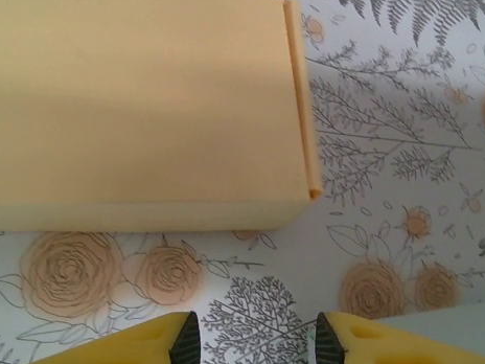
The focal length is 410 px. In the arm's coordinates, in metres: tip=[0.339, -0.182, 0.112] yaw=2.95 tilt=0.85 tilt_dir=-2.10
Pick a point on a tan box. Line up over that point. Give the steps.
Tan box: at (90, 99)
Going straight down, the gripper lands at: (183, 328)
Error right in the picture: about -0.046 m
Error up in the picture: about 0.082 m
Picture right, in the arm's axes = (cos(yaw), sin(yaw)) = (cos(2.95), sin(2.95)) = (-0.982, 0.190)
Picture up, in the arm's axes = (-sin(yaw), cos(yaw)) = (-0.190, -0.982)
Move = error right * picture right + error up * picture up = -0.046 * (-0.982, 0.190) + 0.082 * (-0.190, -0.982) = (0.030, -0.089) m
New position = tip + move = (0.339, -0.182) + (0.030, -0.089) = (0.369, -0.271) m
Distance to move = sqrt(0.030^2 + (-0.089)^2) = 0.094 m
Already lined up (within 0.02 m)? 0.094 >= 0.02, so no
